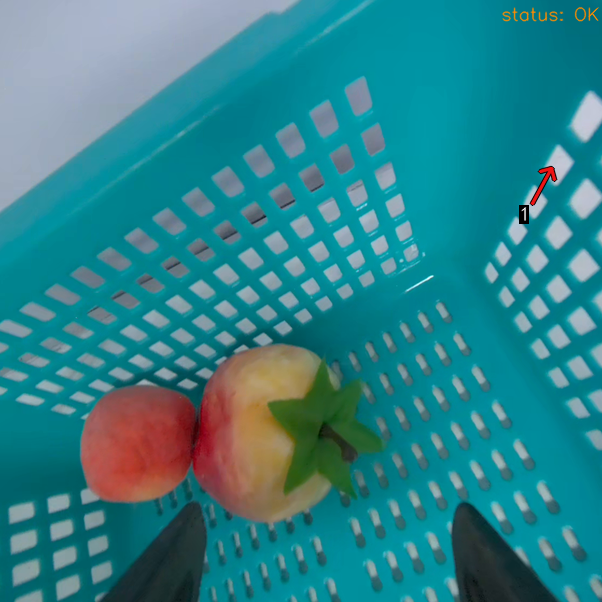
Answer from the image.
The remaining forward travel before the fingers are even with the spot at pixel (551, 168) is 3.4cm.
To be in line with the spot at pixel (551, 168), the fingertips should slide 5.6cm right.
